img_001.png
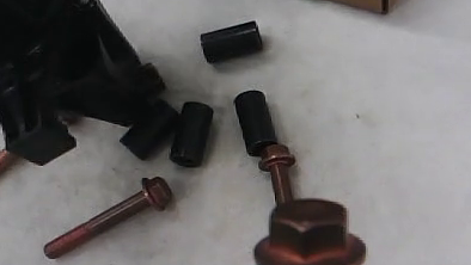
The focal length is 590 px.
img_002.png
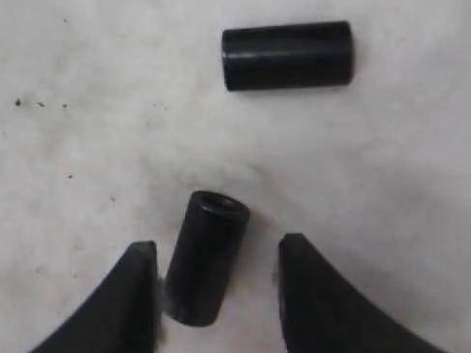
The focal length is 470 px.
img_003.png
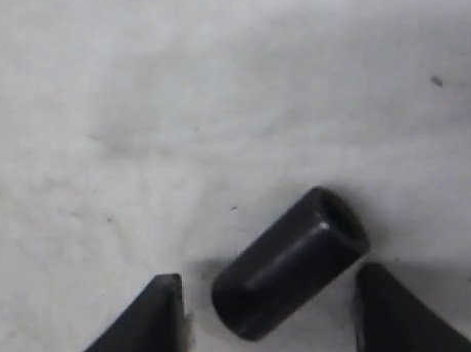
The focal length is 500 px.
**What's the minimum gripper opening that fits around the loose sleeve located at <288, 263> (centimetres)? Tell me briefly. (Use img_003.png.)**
I'd estimate 1.7 cm.

